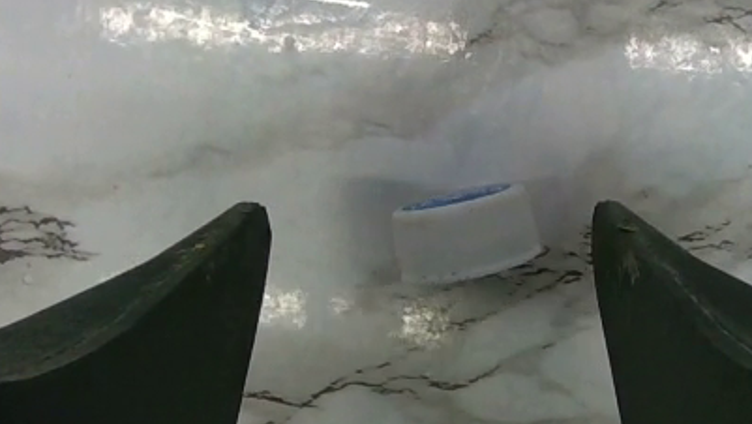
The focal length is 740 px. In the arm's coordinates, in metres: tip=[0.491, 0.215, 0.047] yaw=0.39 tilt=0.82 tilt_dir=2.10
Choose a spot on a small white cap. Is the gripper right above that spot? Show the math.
Small white cap: pixel (471, 233)
Going straight down, the gripper lands at: (447, 200)
Error right in the image ≈ 0.005 m
Error up in the image ≈ -0.008 m
Image right, in the arm's axes = (cos(yaw), sin(yaw)) = (cos(0.39), sin(0.39)) = (0.925, 0.380)
Image up, in the arm's axes = (-sin(yaw), cos(yaw)) = (-0.380, 0.925)
Move = error right * image right + error up * image up = 0.005 * (0.925, 0.380) + (-0.008) * (-0.380, 0.925) = (0.008, -0.006) m
Goal = tip + move = (0.491, 0.215) + (0.008, -0.006) = (0.499, 0.209) m
Length of the move = sqrt(0.008^2 + (-0.006)^2) = 0.010 m
Lined up (within 0.02 m)? 0.010 < 0.02, so yes
